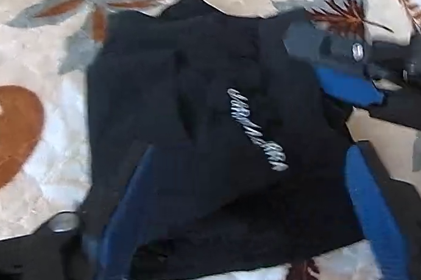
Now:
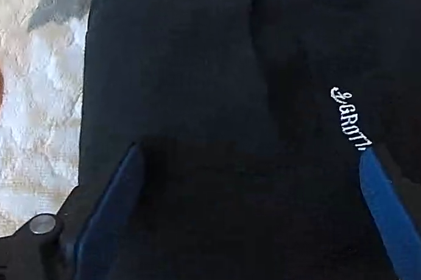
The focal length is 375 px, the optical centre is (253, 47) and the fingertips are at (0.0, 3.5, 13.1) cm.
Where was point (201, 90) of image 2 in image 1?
[192, 118]
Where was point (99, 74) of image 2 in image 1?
[112, 110]
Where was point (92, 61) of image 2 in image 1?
[107, 101]
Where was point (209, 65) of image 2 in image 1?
[197, 103]
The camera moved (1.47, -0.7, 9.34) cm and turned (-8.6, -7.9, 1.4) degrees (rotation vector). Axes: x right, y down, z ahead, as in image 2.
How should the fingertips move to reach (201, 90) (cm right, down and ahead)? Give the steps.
Same point in image 1: (192, 118)
Lens distortion: small
Corrected for the turn = (192, 118) rotated by (8.6, 7.9, -1.4) degrees = (246, 61)
Disparity in x = 246 - 201 = 45 px
Pixels from centre = 246 - 253 = -7 px
Depth = (focal length * move right - pixels from centre * move ahead) / disparity = (375 * 1.47 - (-7) * 9.34) / 45 = (551.25 - (-65.38)) / 45 = 616.63 / 45 = 13.7 cm
Right of the camera = (x - centre x) * depth / focal length = (201 - 253) * 13.7 / 375 = -1.9 cm
Down from the camera = (y - centre y) * depth / focal length = (90 - 47) * 13.7 / 375 = 1.6 cm
From the fingertips = (right, down, depth) - fingertips = (-1.9, 1.6, 13.7) - (0.0, 3.5, 13.1) = (-1.9, -1.9, 0.6) cm
Would the fingertips close on that exact spot? maybe
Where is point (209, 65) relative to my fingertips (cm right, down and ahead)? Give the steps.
Same point in image 1: (197, 103)
Lens distortion: small
Corrected for the turn = (197, 103) rotated by (8.6, 7.9, -1.4) degrees = (250, 47)
Disparity in x = 250 - 209 = 41 px
Pixels from centre = 250 - 253 = -3 px
Depth = (focal length * move right - pixels from centre * move ahead) / disparity = (375 * 1.47 - (-3) * 9.34) / 41 = (551.25 - (-28.02)) / 41 = 579.27 / 41 = 14.1 cm
Right of the camera = (x - centre x) * depth / focal length = (209 - 253) * 14.1 / 375 = -1.7 cm
Down from the camera = (y - centre y) * depth / focal length = (65 - 47) * 14.1 / 375 = 0.7 cm
From the fingertips = (right, down, depth) - fingertips = (-1.7, 0.7, 14.1) - (0.0, 3.5, 13.1) = (-1.7, -2.8, 1.0) cm
Would the fingertips close on that exact spot? no
